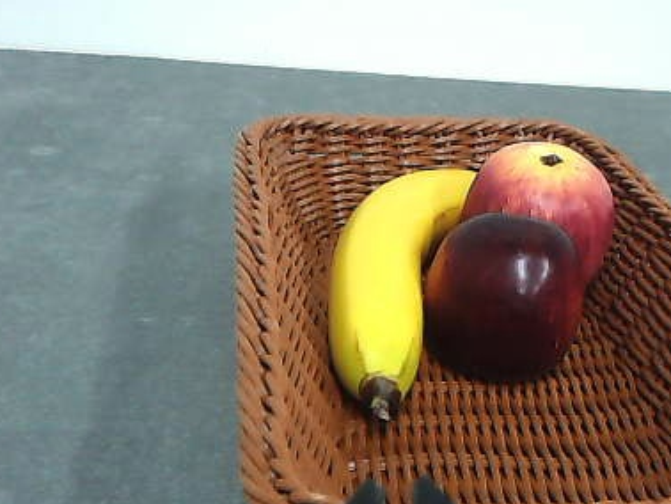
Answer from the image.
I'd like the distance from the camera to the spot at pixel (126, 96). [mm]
~624 mm
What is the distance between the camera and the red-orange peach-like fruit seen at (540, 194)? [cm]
~33.9 cm
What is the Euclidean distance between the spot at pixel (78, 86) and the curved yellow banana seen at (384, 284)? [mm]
~410 mm
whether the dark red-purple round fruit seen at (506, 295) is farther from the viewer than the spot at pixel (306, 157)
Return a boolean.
False
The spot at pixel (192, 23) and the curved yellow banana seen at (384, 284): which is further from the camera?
The spot at pixel (192, 23)
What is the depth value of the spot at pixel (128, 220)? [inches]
~17.7 in
